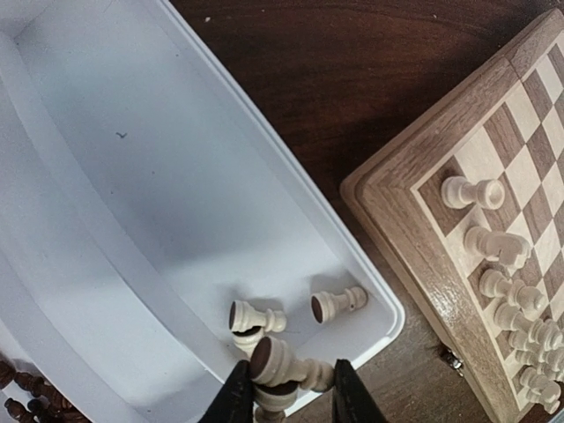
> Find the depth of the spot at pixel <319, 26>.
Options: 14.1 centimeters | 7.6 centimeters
14.1 centimeters
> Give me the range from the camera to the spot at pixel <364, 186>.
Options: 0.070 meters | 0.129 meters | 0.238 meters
0.129 meters
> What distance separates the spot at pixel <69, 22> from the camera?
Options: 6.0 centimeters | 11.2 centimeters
11.2 centimeters
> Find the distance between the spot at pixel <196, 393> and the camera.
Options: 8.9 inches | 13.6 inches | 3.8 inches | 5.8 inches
5.8 inches
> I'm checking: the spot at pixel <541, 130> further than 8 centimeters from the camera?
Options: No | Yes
Yes
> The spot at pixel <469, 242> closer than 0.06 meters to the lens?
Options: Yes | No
No
